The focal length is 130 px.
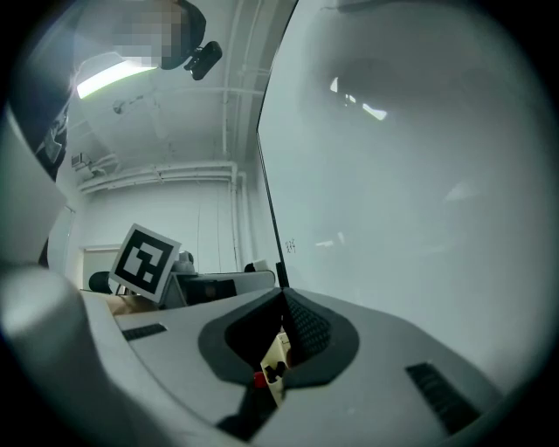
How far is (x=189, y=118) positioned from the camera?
165.6cm

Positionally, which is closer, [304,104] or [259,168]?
[304,104]

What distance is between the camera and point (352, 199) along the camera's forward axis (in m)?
0.120

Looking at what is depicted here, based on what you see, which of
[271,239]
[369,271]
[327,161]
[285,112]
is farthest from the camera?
[271,239]

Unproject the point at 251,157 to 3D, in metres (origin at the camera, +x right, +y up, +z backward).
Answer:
(-0.655, 1.368, -2.626)

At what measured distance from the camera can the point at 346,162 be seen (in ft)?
0.397

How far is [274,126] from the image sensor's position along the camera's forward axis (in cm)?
30.8

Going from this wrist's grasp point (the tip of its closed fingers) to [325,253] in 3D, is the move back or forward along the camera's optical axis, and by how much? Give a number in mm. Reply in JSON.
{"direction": "forward", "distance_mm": 59}

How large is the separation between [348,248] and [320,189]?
0.082 meters

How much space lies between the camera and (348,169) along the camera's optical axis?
119 mm

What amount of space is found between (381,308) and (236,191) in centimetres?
244.3

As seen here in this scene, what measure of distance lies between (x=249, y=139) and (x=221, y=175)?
892mm

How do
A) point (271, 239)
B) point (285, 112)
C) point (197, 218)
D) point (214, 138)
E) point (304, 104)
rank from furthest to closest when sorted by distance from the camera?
point (214, 138) > point (197, 218) > point (271, 239) > point (285, 112) > point (304, 104)

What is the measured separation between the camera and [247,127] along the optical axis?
1946mm

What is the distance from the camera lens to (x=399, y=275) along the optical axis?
0.077m

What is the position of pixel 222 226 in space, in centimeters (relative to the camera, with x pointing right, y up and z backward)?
(-93.0, -7.8, -196.5)

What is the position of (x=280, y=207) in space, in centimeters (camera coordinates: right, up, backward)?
(-0.2, 3.3, -30.5)

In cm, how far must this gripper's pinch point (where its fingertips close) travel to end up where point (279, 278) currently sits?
23.4

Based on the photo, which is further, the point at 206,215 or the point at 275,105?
the point at 206,215

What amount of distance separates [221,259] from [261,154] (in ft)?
5.659

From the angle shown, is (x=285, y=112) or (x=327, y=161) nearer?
(x=327, y=161)

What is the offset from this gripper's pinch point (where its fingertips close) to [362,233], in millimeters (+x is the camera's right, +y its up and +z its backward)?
(81, 42, -5)

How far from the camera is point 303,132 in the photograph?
0.187 metres

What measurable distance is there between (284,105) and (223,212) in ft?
6.785

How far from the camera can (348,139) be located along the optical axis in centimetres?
11.3

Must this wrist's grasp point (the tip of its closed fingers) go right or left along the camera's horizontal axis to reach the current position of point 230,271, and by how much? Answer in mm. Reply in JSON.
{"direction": "left", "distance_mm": 717}

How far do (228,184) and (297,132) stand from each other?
2392 millimetres
